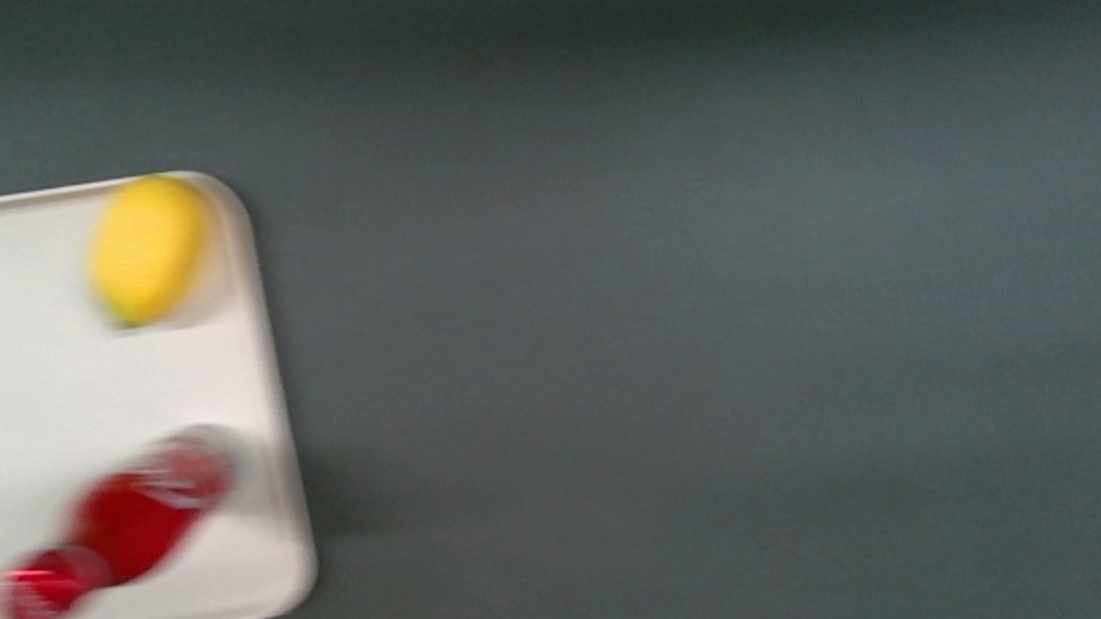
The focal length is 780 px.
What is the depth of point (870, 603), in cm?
49.9
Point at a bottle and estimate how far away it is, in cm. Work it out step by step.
Location: (127, 519)
Opposite edges: (85, 492), (155, 564)
Size in the image = sqrt((155 - 85)^2 + (564 - 492)^2) = 100 px
Real size: about 4.8 cm
Distance = focal length * real size / size in the image = 780 * 4.8 / 100 = 37.4 cm
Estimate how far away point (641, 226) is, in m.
0.45
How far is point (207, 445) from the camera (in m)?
0.45
